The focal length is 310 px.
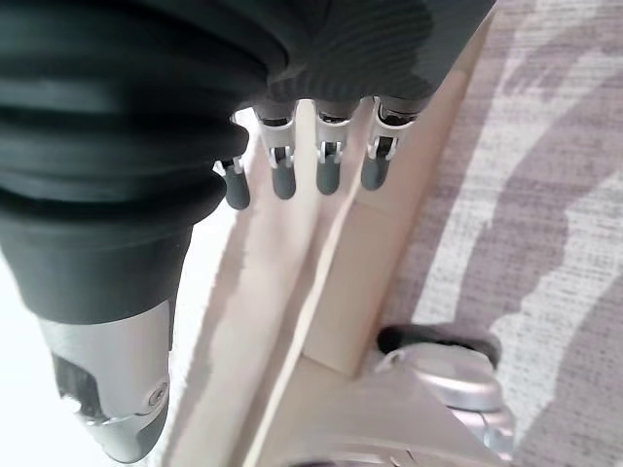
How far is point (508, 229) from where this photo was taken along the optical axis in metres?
0.602

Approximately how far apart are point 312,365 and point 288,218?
0.215 meters

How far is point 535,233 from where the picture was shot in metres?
0.585

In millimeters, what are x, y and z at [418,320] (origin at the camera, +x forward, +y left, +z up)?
(625, -244, -150)

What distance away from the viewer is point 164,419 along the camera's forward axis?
0.078 m

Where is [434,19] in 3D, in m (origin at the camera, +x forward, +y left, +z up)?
(0.066, -0.029, 0.048)

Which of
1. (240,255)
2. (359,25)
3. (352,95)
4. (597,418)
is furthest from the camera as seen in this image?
(597,418)

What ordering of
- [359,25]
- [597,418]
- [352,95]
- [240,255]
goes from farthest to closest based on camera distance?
1. [597,418]
2. [240,255]
3. [352,95]
4. [359,25]

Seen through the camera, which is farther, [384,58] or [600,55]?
[600,55]

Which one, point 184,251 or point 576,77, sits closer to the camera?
point 184,251

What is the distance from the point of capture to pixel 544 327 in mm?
553

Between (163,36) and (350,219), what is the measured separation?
15.56 inches

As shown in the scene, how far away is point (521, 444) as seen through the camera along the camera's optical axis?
538 millimetres

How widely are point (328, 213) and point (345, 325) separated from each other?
0.157 m

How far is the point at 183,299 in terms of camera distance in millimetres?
285

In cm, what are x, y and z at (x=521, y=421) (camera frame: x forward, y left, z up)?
(54.2, -39.4, -31.0)

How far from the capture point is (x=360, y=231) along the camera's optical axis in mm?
430

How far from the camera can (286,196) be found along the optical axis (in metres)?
0.177

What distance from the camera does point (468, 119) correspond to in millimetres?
656

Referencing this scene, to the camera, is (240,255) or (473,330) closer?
(240,255)

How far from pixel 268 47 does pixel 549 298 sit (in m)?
0.692

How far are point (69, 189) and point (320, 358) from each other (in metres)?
0.416

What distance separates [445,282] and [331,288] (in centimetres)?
31.7
